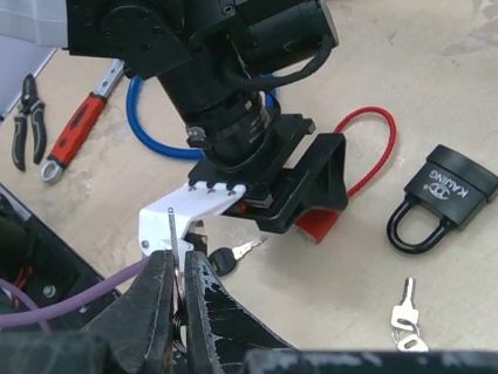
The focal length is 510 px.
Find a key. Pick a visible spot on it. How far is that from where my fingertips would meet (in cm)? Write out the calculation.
Where the fingertips would meet: at (180, 268), depth: about 14.8 cm
Key: at (403, 312), depth: about 39.1 cm
Ahead = object depth - fingertip depth = 39.1 - 14.8 = 24.3 cm
Right of the fingertips: about 16.9 cm
Down from the fingertips: about 7.8 cm
Straight-line distance = sqrt(ahead^2 + right^2 + down^2) = sqrt(24.3^2 + 16.9^2 + 7.8^2) = 30.6 cm
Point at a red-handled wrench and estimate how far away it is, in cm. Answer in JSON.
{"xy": [76, 130], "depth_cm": 65.8}
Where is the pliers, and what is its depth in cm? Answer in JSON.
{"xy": [31, 106], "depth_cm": 74.2}
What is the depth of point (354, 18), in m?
0.539
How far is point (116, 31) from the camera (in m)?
0.278
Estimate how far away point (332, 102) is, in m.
0.508
